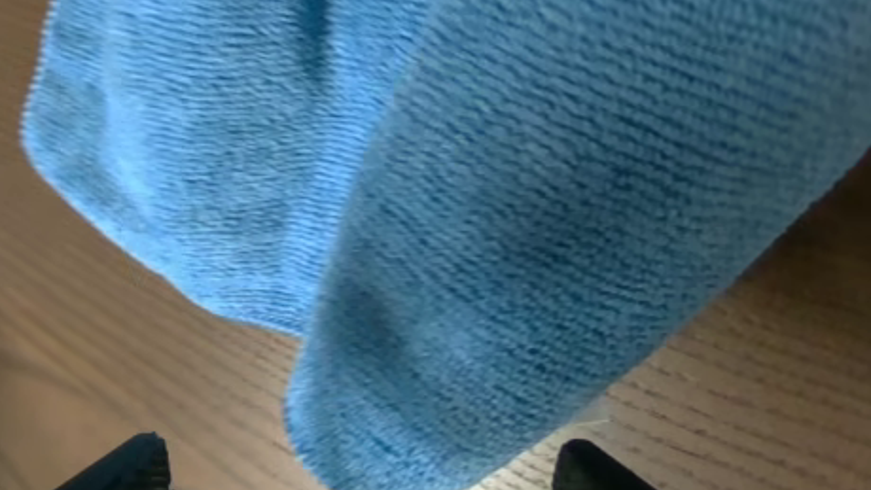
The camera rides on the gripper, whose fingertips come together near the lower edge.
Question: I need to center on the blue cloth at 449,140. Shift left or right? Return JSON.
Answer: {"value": "right"}

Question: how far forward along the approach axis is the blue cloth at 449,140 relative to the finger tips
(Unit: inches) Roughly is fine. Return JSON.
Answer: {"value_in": 1}

